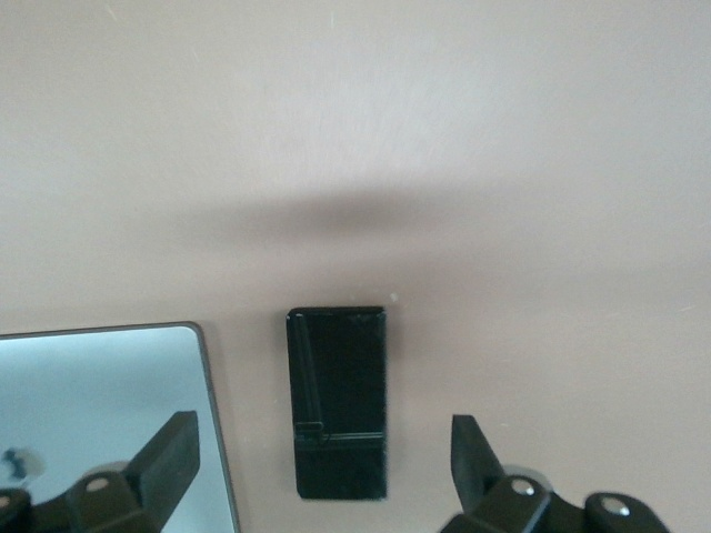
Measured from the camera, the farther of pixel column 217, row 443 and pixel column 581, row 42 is pixel column 217, row 443.
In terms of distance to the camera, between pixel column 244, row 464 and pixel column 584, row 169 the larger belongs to pixel column 244, row 464.
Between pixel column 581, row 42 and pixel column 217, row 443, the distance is 38 centimeters.
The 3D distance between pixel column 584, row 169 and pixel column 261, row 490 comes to 35 centimeters.
